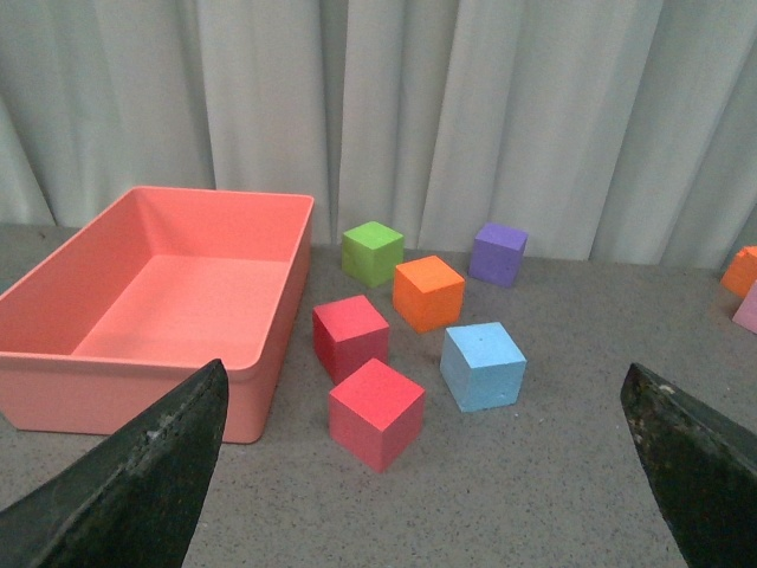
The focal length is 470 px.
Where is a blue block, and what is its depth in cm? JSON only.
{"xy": [481, 366], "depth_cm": 43.2}
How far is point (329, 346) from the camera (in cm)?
47.1
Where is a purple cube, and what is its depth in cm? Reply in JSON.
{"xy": [498, 245], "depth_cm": 63.0}
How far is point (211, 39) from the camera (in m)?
0.59
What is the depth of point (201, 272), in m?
0.65
